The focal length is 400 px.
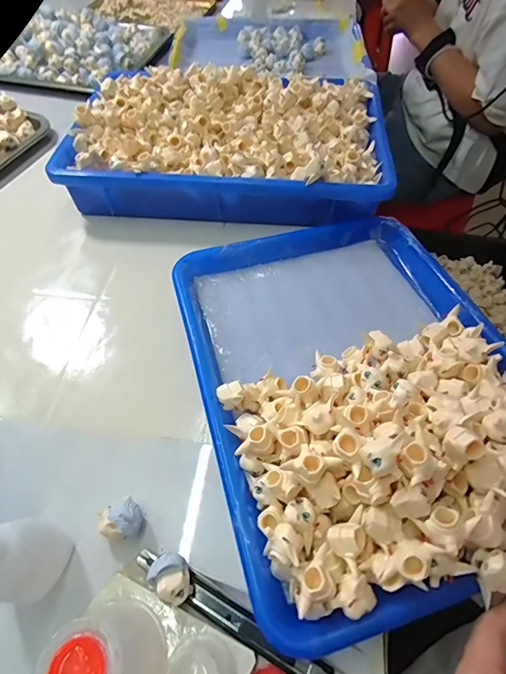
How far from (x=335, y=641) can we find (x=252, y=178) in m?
0.390

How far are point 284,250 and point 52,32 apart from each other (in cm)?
58.1

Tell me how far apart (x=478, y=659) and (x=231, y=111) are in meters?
0.536

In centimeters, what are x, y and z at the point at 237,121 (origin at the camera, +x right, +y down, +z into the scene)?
(-1.9, -25.4, 47.5)

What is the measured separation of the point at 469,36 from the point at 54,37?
0.700 m

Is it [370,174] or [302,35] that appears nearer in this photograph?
[370,174]

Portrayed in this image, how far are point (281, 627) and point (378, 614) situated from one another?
55 mm

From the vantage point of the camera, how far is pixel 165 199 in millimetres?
445

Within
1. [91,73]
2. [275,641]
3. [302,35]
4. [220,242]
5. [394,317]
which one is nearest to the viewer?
[275,641]

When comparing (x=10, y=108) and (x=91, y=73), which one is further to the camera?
(x=91, y=73)

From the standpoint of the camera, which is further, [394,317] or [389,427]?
[394,317]

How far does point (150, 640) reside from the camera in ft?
0.762

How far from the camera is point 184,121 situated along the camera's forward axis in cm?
47.6

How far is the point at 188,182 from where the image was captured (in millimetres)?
424

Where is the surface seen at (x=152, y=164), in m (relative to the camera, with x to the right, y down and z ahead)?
(-0.105, -0.179, 0.419)

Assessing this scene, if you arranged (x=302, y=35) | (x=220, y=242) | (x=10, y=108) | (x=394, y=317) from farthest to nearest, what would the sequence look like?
1. (x=302, y=35)
2. (x=10, y=108)
3. (x=220, y=242)
4. (x=394, y=317)

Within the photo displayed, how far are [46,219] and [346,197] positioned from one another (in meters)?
0.350

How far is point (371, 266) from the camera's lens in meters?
0.421

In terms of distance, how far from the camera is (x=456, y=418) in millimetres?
257

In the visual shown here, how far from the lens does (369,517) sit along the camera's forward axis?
0.235m

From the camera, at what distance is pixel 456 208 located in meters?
0.945

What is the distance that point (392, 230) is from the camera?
432 millimetres

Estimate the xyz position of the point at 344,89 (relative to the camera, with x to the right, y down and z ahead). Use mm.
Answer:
(116, -316, 515)
